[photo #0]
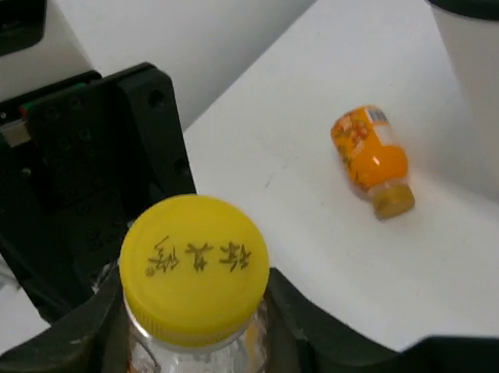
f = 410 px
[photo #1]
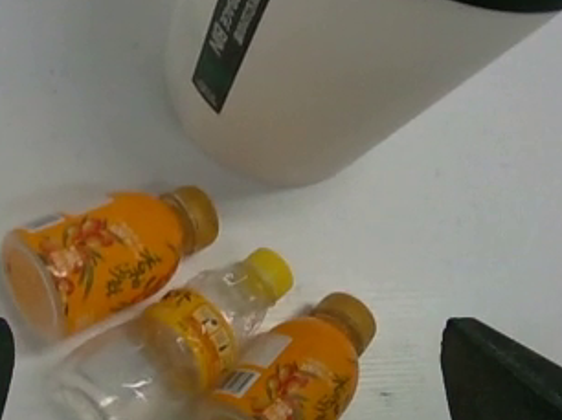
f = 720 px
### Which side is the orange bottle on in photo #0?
right

